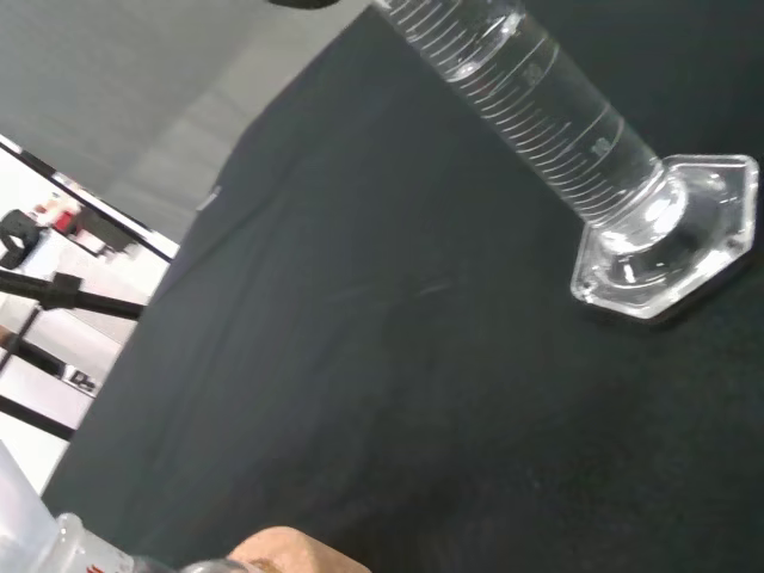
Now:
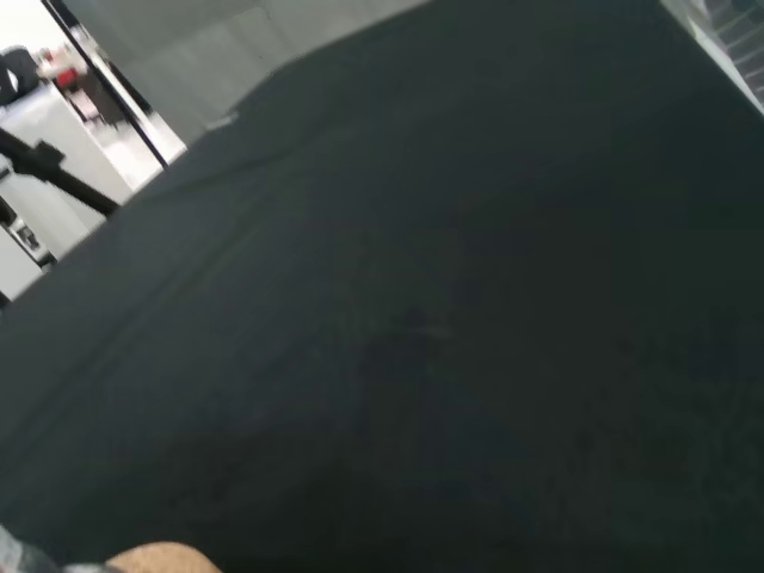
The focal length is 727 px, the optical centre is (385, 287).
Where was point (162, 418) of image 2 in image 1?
[236, 453]
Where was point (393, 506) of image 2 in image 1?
[440, 433]
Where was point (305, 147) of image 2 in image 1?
[284, 189]
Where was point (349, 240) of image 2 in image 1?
[343, 248]
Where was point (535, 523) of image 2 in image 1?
[553, 394]
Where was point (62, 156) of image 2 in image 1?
[80, 280]
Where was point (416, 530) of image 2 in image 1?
[463, 442]
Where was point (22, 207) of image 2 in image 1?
[62, 353]
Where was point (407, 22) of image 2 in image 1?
[338, 49]
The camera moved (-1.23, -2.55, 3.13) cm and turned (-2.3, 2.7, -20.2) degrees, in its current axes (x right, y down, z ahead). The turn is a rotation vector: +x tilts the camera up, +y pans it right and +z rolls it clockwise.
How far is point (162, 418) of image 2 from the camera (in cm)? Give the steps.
Same point in image 1: (236, 453)
Lens distortion: small
Corrected for the turn = (236, 453) rotated by (2.3, -2.7, 20.2) degrees = (158, 357)
Parallax in y = 357 − 418 = -61 px
Pixels from centre = 357 − 287 = 70 px
Depth = (focal length × move down − pixels from centre × move ahead) ÷ parallax = (727 × (-2.55) − 70 × 3.13) ÷ (-61) = (-1853.85 − 219.1) ÷ (-61) = -2072.95 ÷ (-61) = 34.0 cm
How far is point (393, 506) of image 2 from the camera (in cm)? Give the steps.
Same point in image 1: (440, 433)
Lens distortion: small
Corrected for the turn = (440, 433) rotated by (2.3, -2.7, 20.2) degrees = (358, 407)
Parallax in y = 407 − 506 = -99 px
Pixels from centre = 407 − 287 = 120 px
Depth = (focal length × move down − pixels from centre × move ahead) ÷ parallax = (727 × (-2.55) − 120 × 3.13) ÷ (-99) = (-1853.85 − 375.6) ÷ (-99) = -2229.45 ÷ (-99) = 22.5 cm
